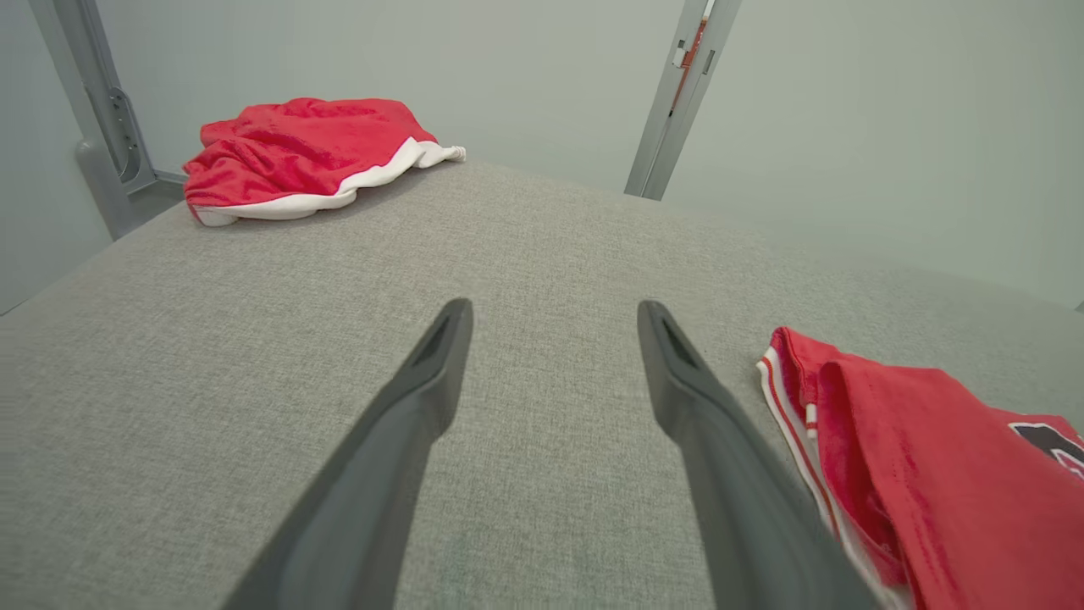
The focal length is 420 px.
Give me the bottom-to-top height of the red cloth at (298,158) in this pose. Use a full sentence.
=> The red cloth at (298,158) rises 3.0 centimeters from the table.
